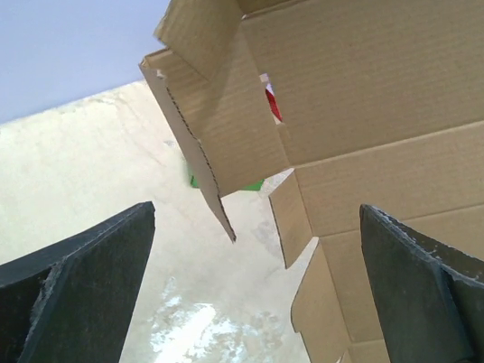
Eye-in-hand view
Input: Looking at this frame, should the TCP go left to align with the box seen at (404, 48)?
Output: No.
Input: Estimate how much forward motion is left before the fingertips draw level with the box seen at (404, 48). Round it. Tell me briefly.
Output: 8 centimeters forward.
